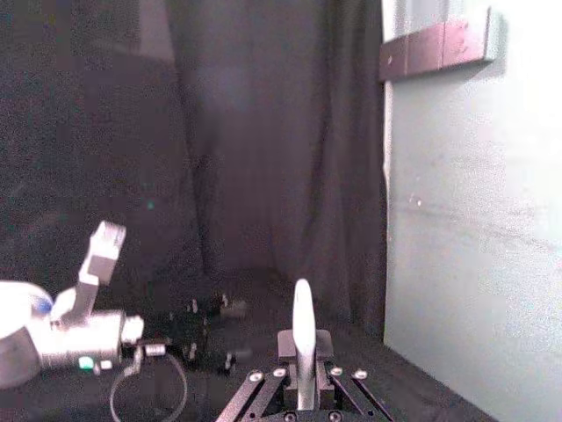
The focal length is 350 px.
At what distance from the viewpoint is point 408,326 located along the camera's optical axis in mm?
905

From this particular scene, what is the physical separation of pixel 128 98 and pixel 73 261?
1.278 ft

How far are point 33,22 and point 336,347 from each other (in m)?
0.82

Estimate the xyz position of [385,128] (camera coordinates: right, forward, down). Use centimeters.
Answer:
(26.5, 86.8, -20.9)

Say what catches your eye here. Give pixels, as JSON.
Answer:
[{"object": "handle", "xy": [303, 321]}]

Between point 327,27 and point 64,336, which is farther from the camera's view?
point 327,27

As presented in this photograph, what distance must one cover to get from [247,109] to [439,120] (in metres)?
0.43

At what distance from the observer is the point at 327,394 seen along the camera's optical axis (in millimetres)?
129

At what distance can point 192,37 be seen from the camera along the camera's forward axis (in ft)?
2.44

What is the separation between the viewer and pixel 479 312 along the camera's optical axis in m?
0.73

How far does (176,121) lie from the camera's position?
77.8 cm

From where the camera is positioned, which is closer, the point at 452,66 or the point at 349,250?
the point at 452,66

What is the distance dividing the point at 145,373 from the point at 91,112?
1.734 feet

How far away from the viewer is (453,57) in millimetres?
664

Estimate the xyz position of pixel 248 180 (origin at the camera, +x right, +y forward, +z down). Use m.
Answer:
(-0.079, 0.869, -0.078)

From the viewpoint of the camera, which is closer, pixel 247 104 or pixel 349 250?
pixel 247 104

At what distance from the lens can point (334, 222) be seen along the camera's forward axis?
92.4cm

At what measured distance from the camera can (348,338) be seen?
1.925 feet
